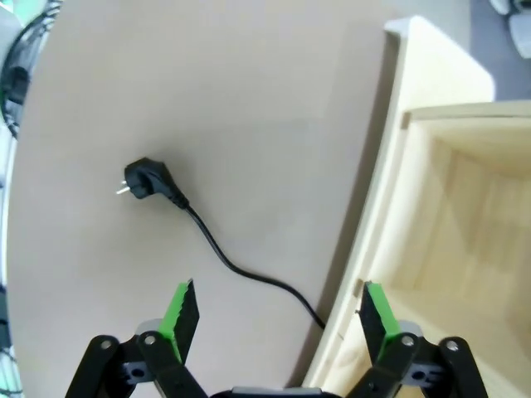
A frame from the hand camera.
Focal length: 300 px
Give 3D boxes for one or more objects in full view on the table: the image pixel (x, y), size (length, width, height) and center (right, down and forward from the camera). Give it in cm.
1. black power plug cable: [144, 177], [24.4, 4.6, 3.5], [-4.2, 4.2, 30.8] cm

